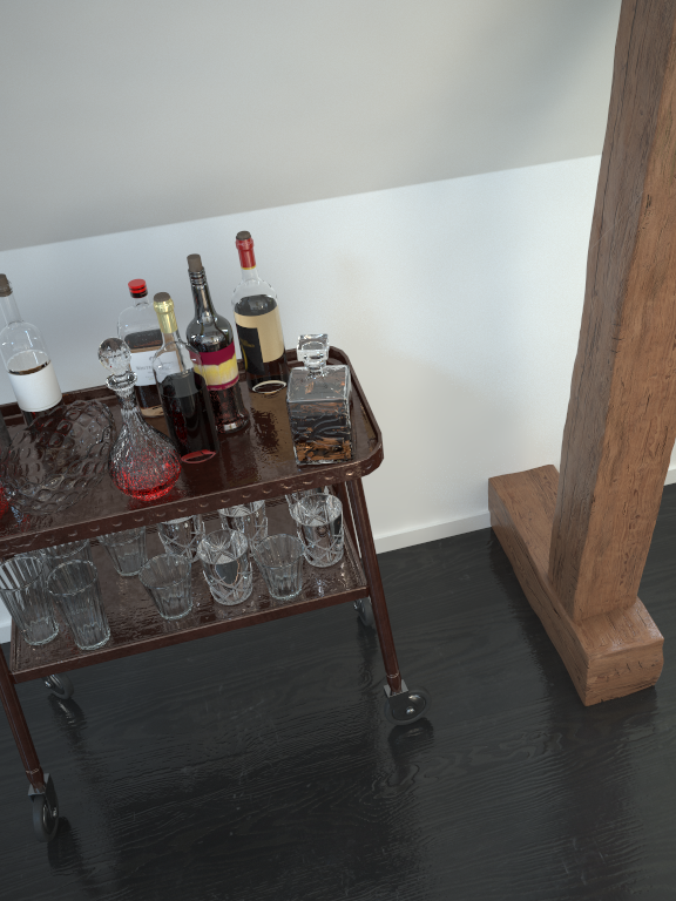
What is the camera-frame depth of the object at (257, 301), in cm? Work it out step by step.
Opposite edges: (243, 230), (269, 393)
True span parallel to the image plane ≈ 29.6 cm
Span in pixels = √((269 - 243)² + (393 - 230)²) = 165 px
Focal length ≈ 1040 px
Depth = focal length × true span / span in pixels = 1040 × 29.6 / 165 = 186.6 cm
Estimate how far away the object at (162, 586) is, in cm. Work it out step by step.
Opposite edges: (166, 553), (166, 620)
True span parallel to the image plane ≈ 12.3 cm
Span in pixels = 620 - 553 = 67 px
Depth = focal length × true span / span in pixels = 1040 × 12.3 / 67 = 190.9 cm
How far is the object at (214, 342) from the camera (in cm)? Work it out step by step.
Opposite edges: (187, 256), (246, 424)
True span parallel to the image plane ≈ 30.3 cm
Span in pixels = √((246 - 187)² + (424 - 256)²) = 178 px
Depth = focal length × true span / span in pixels = 1040 × 30.3 / 178 = 177.0 cm
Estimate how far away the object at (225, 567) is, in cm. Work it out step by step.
Opposite edges: (225, 528), (225, 605)
True span parallel to the image plane ≈ 14.3 cm
Span in pixels = 605 - 528 = 77 px
Depth = focal length × true span / span in pixels = 1040 × 14.3 / 77 = 193.1 cm
